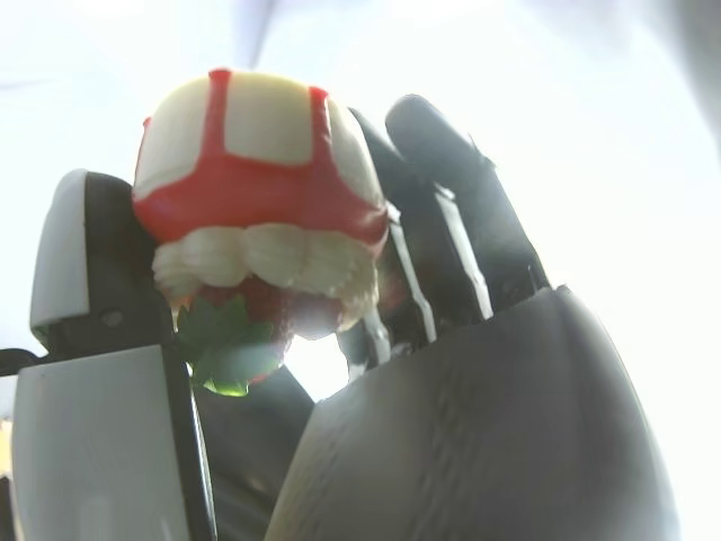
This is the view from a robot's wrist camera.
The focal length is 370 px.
<question>Measure the spot at pixel (258, 473) to the spot at pixel (213, 445), straight line. [meters]</question>
<answer>0.117</answer>
<question>Find the distance between the spot at pixel (258, 473) and the camera. [meters]</question>
<answer>0.817</answer>
<question>Judge whether the spot at pixel (213, 445) lies more than 1 m away from the camera.</question>
<answer>no</answer>
